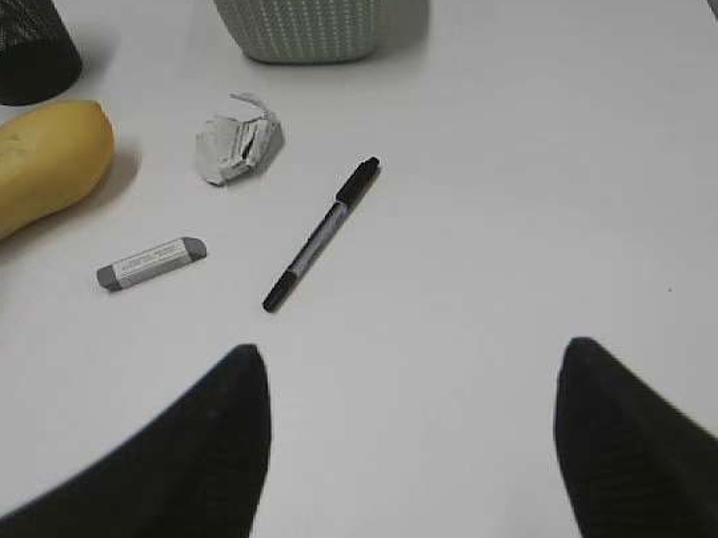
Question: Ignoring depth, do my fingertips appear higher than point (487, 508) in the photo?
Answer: Yes.

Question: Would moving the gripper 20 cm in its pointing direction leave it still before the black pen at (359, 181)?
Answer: Yes

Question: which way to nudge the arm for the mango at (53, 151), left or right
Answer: Left, I think.

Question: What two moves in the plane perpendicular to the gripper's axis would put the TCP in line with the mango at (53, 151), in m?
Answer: In the end effector's frame, pointing the fingers straight at the mango at (53, 151) calls for a shift of 0.223 m to the left and 0.039 m down.

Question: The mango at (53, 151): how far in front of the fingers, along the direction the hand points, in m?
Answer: Around 0.314 m to go.

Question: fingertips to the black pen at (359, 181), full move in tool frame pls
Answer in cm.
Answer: Shift 3.3 cm to the left, 6.5 cm down and 33.0 cm forward.

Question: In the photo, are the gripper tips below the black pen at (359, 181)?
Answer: Yes.

